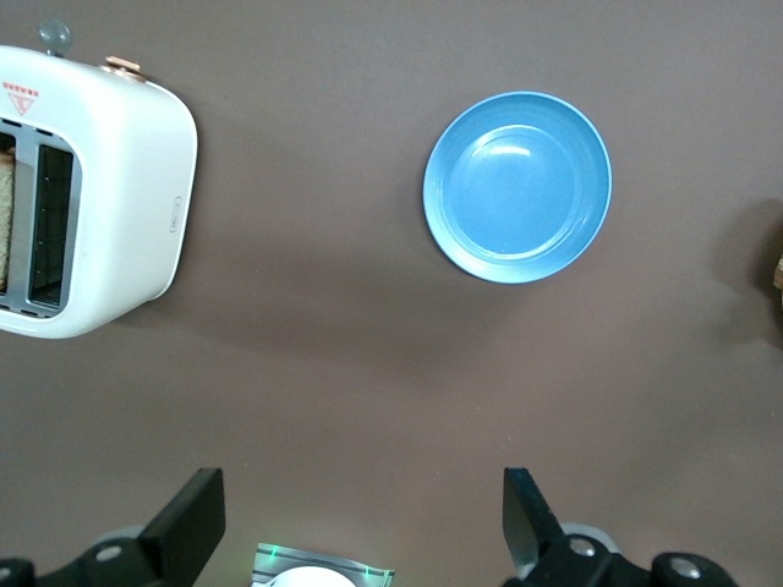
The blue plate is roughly 8 in across.
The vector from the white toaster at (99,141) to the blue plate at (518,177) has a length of 15 in.
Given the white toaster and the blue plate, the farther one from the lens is the blue plate.
